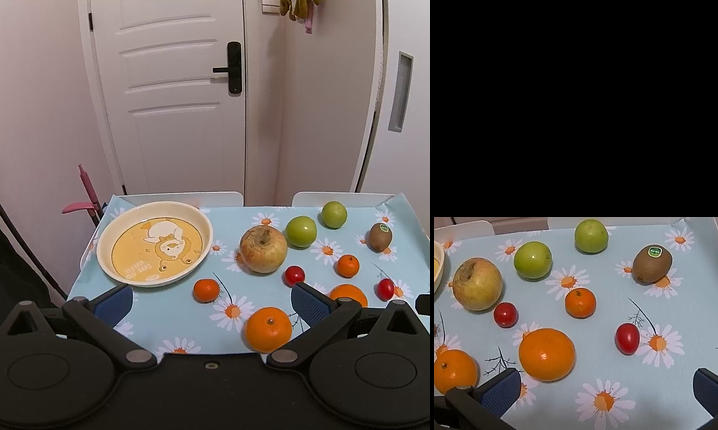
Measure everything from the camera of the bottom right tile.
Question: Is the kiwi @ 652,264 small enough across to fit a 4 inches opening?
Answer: Yes

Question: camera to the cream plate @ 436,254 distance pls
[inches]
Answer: 16 inches

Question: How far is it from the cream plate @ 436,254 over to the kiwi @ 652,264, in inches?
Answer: 15 inches

